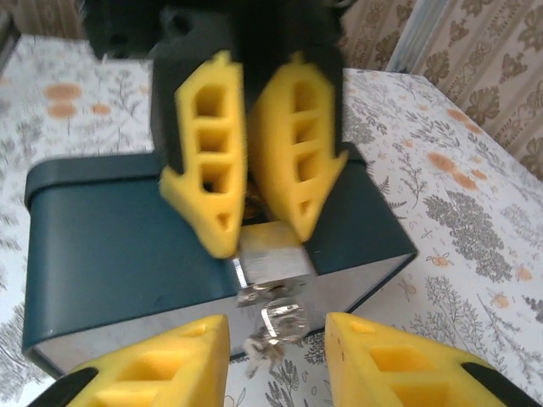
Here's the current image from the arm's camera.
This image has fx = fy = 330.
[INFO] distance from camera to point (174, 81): 3.7 inches
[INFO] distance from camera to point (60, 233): 4.8 inches
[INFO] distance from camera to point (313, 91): 4.5 inches
